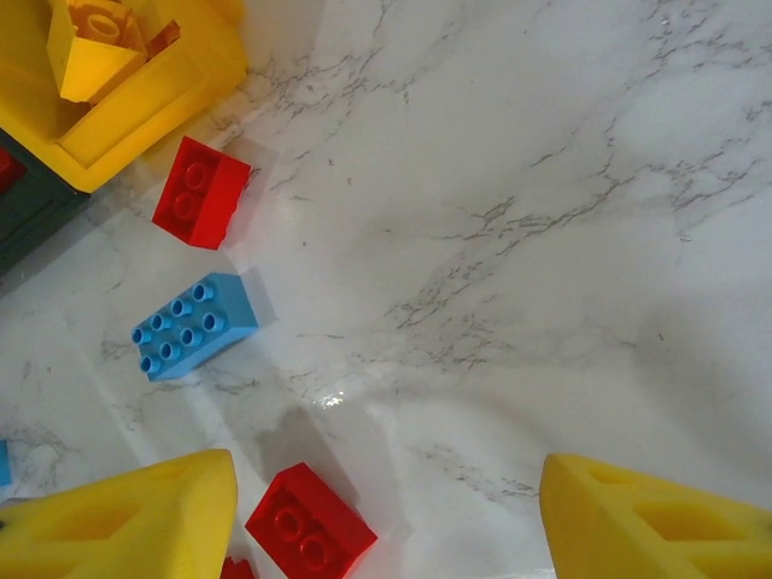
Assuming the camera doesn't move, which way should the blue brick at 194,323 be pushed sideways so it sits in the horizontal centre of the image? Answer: right
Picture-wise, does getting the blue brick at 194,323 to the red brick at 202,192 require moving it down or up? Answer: up
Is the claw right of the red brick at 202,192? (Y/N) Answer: Y
